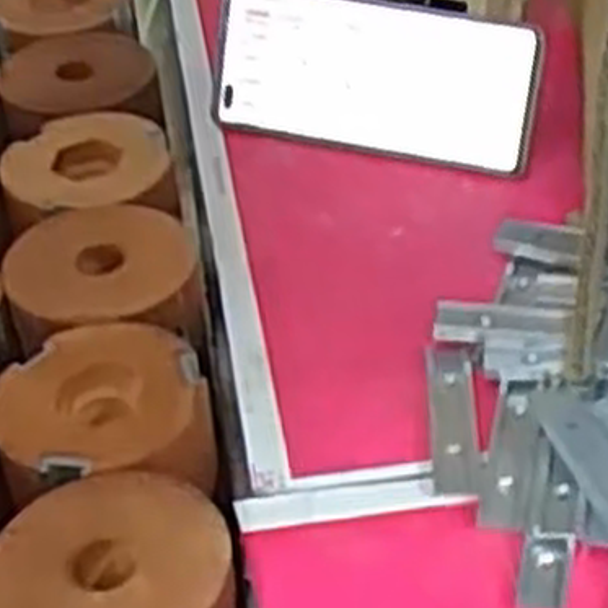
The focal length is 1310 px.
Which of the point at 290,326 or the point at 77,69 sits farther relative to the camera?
the point at 77,69

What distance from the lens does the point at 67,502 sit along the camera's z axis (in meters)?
0.464

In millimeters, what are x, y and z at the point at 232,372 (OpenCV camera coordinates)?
(-29, 28, 553)

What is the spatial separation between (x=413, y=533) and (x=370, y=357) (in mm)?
96

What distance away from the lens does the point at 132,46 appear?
2.297 feet

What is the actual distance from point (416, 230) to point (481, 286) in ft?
0.175

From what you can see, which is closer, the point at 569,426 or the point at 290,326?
the point at 569,426

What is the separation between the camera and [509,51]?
24.88 inches

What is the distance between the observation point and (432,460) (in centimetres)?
50.9

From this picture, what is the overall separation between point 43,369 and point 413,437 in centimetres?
14.4

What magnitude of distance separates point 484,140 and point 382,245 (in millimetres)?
80

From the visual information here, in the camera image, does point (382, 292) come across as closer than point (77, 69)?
Yes

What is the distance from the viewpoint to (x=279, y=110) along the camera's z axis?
0.672m

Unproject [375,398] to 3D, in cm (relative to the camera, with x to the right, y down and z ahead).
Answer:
(2.9, 3.8, 53.6)

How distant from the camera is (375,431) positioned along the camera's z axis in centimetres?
51.7

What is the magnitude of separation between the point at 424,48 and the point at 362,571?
11.28 inches

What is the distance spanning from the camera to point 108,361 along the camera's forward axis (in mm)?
517

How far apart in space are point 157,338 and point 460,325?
12.3cm

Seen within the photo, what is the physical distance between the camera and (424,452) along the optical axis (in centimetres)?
51.6

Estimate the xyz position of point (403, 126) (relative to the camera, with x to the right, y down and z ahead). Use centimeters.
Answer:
(5.0, -8.9, 65.5)

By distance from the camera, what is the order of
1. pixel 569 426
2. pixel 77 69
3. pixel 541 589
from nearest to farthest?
pixel 541 589 < pixel 569 426 < pixel 77 69

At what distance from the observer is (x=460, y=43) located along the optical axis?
64.4cm

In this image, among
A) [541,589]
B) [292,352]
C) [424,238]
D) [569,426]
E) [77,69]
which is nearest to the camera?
[541,589]
